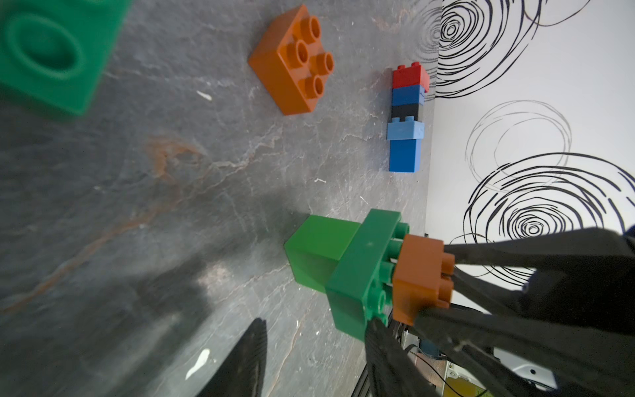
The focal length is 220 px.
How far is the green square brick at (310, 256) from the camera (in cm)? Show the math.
Actual size ≈ 4.5 cm
Edges: (297, 282), (331, 218)
Size in the image = sqrt((331 - 297)^2 + (282 - 218)^2) = 72 px
Depth = focal length * actual size / size in the image = 220 * 4.5 / 72 = 13.8 cm
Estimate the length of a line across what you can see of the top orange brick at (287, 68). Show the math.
Actual size ≈ 3.6 cm
Edges: (264, 85), (322, 45)
Size in the image = sqrt((322 - 264)^2 + (85 - 45)^2) = 70 px
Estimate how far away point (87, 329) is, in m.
0.065
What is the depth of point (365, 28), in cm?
19.8
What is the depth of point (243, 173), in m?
0.106
